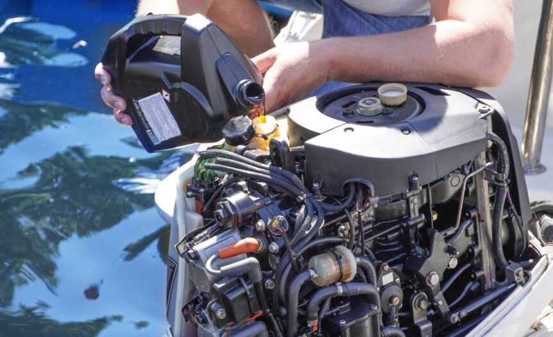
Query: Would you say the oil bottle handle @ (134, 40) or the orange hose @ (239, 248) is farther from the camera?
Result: The oil bottle handle
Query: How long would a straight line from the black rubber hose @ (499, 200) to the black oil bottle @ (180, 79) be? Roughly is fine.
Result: 0.6 m
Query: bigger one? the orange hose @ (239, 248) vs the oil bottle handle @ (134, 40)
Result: The oil bottle handle
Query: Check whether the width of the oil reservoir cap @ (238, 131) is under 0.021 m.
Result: No
